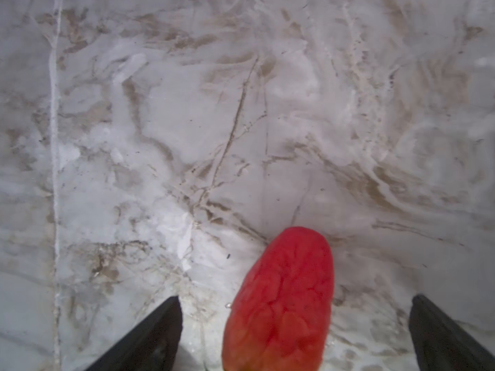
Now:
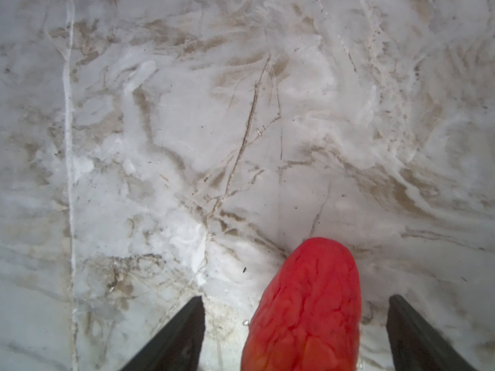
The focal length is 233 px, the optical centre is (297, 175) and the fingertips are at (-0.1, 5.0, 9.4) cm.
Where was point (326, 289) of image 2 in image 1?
[303, 271]
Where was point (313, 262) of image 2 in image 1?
[292, 248]
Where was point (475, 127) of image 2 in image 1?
[439, 132]
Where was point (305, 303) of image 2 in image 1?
[284, 282]
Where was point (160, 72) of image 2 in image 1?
[150, 65]
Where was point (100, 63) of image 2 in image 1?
[89, 52]
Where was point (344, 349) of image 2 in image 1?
[317, 321]
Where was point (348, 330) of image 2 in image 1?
[321, 306]
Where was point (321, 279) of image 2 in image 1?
[298, 262]
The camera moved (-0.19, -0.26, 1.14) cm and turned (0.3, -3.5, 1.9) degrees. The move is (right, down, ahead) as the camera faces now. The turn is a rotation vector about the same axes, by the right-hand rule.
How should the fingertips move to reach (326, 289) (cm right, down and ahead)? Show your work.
Match in image 1: (303, 271)
Lens distortion: small
With the camera's turn undone = (303, 271) rotated by (-0.3, 3.5, -1.9) degrees = (321, 272)
Shift in y = 272 - 289 = -17 px
Pixels from centre = 272 - 175 = 97 px
Depth = (focal length · move down - pixels from centre · move ahead) / shift = (233 · (-0.26) - 97 · 1.14) / (-17) = (-60.58 - 110.58) / (-17) = -171.16 / (-17) = 10.1 cm
Right of the camera ≈ 1.3 cm
Down from the camera ≈ 4.6 cm
Offset = (right, down, depth) - fingertips = (1.3, 4.6, 10.1) - (-0.1, 5.0, 9.4) = (1.4, -0.4, 0.7) cm
Between the fingers? maybe
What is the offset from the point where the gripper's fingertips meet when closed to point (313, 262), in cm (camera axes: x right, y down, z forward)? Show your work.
Match in image 1: (292, 248)
Lens distortion: small
With the camera's turn undone = (292, 248) rotated by (-0.3, 3.5, -1.9) degrees = (309, 249)
Shift in y = 249 - 262 = -13 px
Pixels from centre = 249 - 175 = 74 px
Depth = (focal length · move down - pixels from centre · move ahead) / shift = (233 · (-0.26) - 74 · 1.14) / (-13) = (-60.58 - 84.36) / (-13) = -144.94 / (-13) = 11.1 cm
Right of the camera ≈ 0.8 cm
Down from the camera ≈ 3.9 cm
Offset = (right, down, depth) - fingertips = (0.8, 3.9, 11.1) - (-0.1, 5.0, 9.4) = (0.9, -1.1, 1.7) cm
Between the fingers? no
